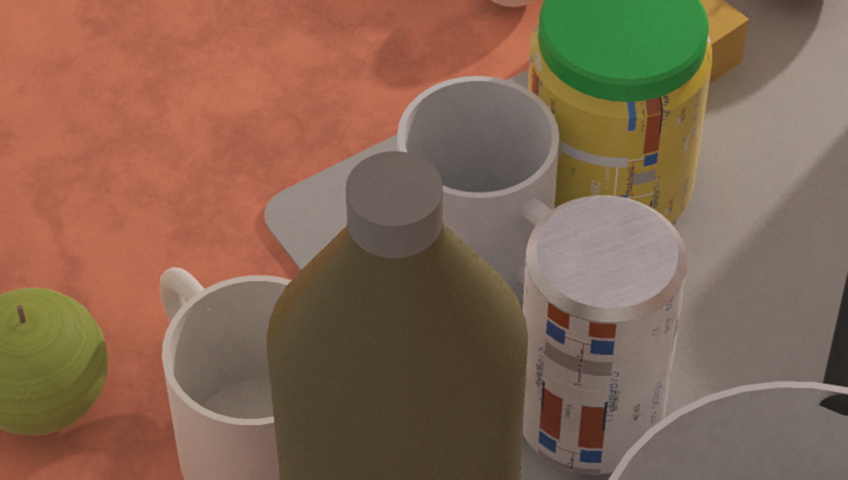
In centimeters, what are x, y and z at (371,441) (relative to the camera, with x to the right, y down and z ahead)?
(-1.7, 6.5, 70.7)

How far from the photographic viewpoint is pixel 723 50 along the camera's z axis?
1.103 m

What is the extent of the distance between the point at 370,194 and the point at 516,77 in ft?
1.502

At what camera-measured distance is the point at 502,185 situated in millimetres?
1057

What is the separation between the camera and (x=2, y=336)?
3.111 feet

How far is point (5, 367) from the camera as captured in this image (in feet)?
3.096

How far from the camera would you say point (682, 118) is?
3.244 feet

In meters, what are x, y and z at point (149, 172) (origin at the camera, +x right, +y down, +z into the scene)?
(-0.136, -0.033, 1.084)

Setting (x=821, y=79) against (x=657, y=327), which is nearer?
(x=657, y=327)

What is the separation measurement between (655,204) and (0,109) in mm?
338

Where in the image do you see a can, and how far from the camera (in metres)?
(599, 329), 0.880 metres

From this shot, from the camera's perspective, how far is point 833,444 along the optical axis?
2.984 feet

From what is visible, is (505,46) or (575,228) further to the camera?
(505,46)

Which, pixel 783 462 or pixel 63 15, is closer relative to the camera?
pixel 783 462

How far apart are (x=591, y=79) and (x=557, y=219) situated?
3.50 inches

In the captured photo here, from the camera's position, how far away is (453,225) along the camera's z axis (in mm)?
977

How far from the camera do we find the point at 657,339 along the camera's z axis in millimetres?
898

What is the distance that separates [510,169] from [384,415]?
1.176 ft
